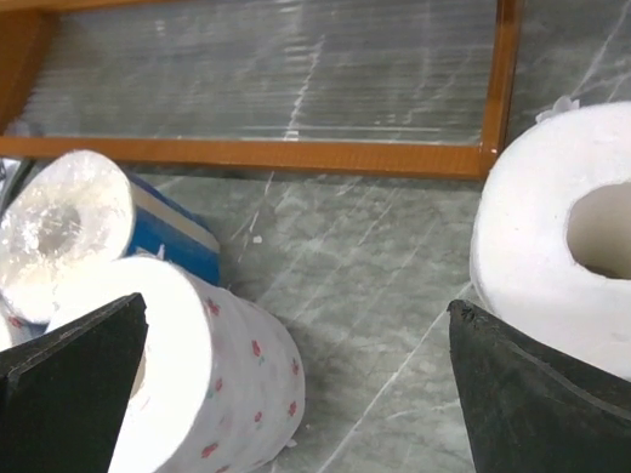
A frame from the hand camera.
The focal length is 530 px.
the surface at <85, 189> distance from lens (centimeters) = 32.3
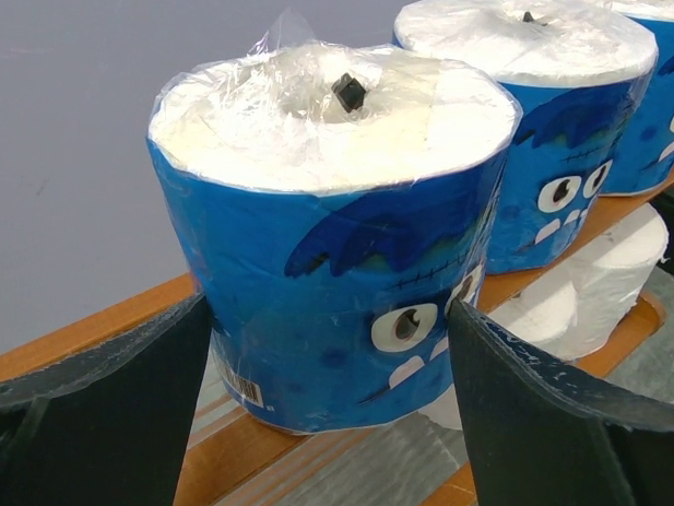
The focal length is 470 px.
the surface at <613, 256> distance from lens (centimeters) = 30.1
